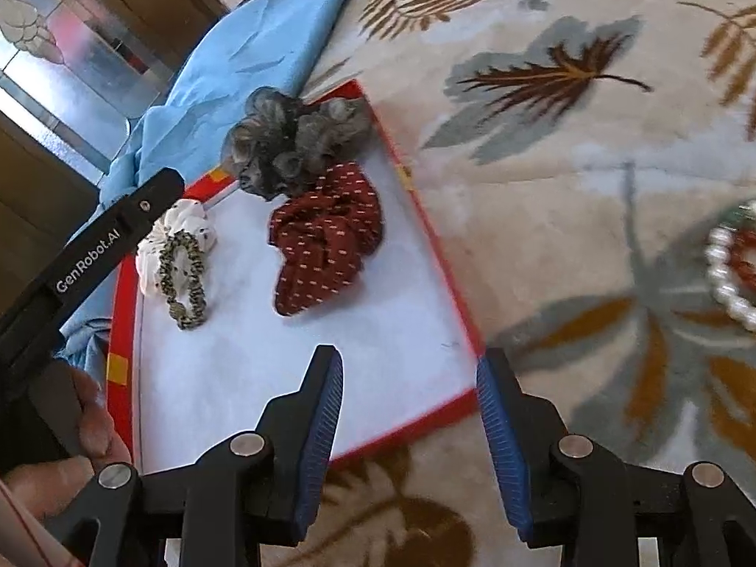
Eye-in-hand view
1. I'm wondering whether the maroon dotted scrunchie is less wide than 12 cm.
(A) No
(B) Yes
(B)
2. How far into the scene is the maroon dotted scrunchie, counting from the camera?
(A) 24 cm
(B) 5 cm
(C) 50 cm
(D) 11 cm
(A)
